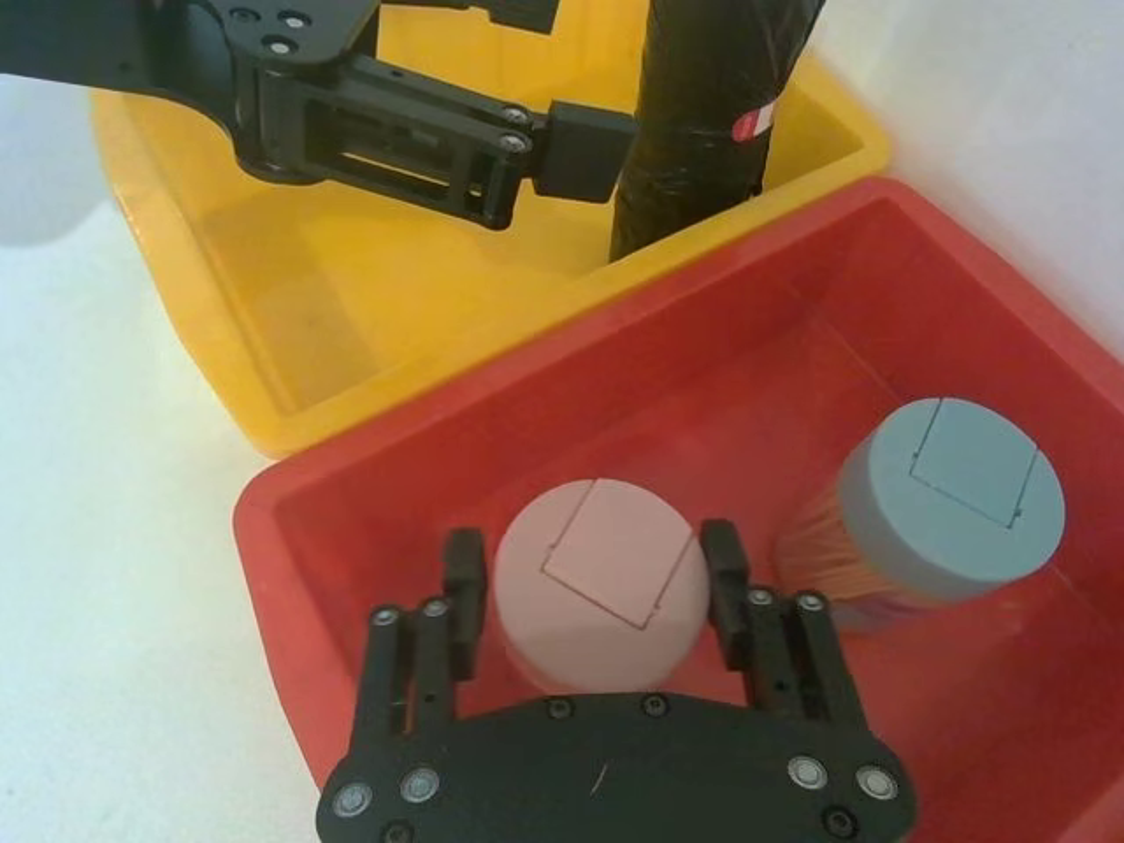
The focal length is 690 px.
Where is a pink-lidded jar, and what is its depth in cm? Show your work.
Position in the image: (598, 580)
Edges: (492, 585), (706, 585)
Size in pixels = 706 - 492 = 214 px
Real size ≈ 5.0 cm
Depth = focal length * real size / size in pixels = 690 * 5.0 / 214 = 16.1 cm
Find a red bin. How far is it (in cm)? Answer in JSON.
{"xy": [352, 525], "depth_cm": 20.7}
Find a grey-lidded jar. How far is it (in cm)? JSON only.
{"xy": [949, 483], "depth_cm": 17.0}
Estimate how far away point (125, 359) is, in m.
0.270
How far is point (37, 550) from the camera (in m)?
0.240
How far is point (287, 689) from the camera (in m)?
0.156
